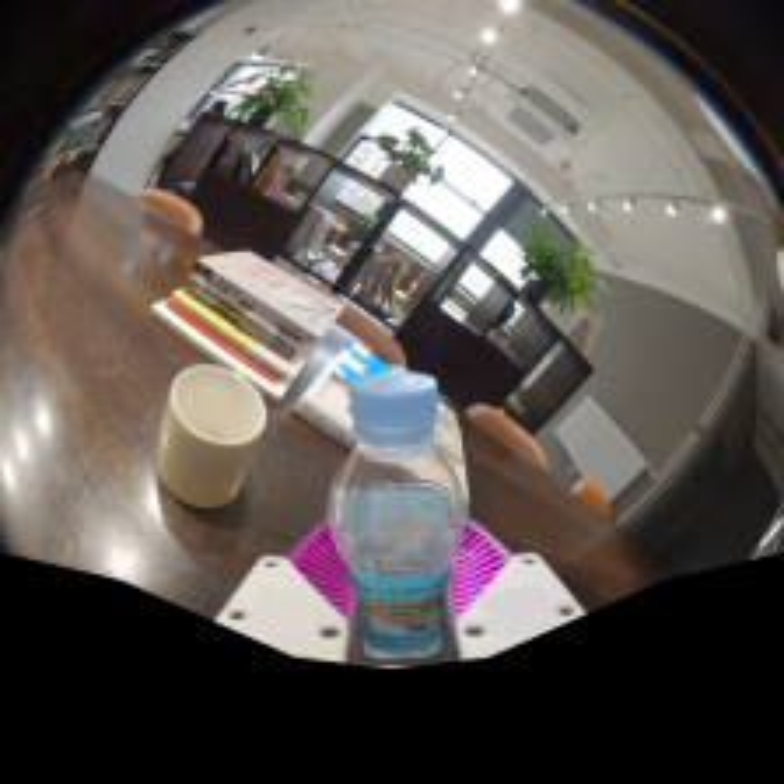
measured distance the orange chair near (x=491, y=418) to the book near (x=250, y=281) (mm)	743
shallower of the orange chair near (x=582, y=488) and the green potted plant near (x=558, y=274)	orange chair
